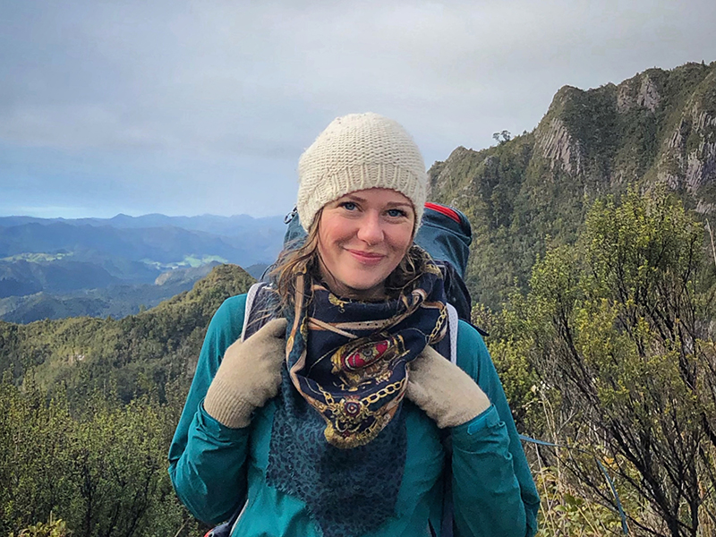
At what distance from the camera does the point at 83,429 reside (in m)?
18.2

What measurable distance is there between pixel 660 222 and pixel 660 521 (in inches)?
187

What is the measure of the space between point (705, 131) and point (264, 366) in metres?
64.1

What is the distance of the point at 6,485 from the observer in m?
14.8

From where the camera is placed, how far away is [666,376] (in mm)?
5289

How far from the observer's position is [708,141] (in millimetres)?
51688

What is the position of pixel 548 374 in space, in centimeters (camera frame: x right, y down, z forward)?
(312, 174, 880)

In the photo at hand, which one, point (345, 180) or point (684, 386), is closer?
point (345, 180)

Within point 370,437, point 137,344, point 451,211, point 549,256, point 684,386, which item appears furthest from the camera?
point 137,344

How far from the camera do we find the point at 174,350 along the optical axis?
62.7 meters

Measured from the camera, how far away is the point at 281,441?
136 centimetres

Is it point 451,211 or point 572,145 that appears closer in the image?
point 451,211

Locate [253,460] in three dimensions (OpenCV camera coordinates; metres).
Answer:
(-0.28, 0.51, 1.43)

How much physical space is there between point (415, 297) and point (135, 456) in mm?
19864

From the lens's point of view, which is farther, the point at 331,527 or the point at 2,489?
the point at 2,489

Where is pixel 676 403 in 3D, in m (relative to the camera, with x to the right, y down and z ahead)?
(3.13, 1.33, 5.29)

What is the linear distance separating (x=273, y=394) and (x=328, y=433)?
19 cm

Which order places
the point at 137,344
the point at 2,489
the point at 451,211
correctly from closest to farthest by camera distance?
the point at 451,211 < the point at 2,489 < the point at 137,344

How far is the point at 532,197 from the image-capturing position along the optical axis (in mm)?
64062

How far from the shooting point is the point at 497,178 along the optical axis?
69.1 m

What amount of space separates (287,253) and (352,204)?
0.90ft

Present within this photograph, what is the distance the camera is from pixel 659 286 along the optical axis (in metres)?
8.70

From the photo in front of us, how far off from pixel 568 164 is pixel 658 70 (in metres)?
16.7
